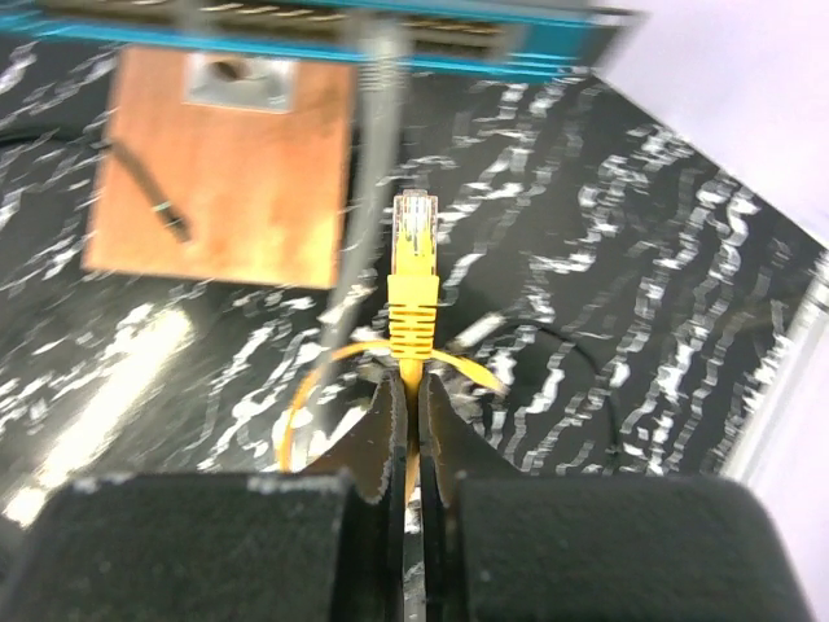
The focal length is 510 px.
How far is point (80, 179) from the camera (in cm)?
47.6
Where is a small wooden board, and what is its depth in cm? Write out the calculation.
Position in the image: (257, 180)
Edges: (107, 157), (346, 177)
Apparent size = sqrt((346 - 107)^2 + (177 - 157)^2) = 240 px
Physical size: about 22.3 cm
Distance from the camera = focal length * physical size / apparent size = 510 * 22.3 / 240 = 47.4 cm
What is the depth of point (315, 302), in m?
0.491
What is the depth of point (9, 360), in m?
0.442
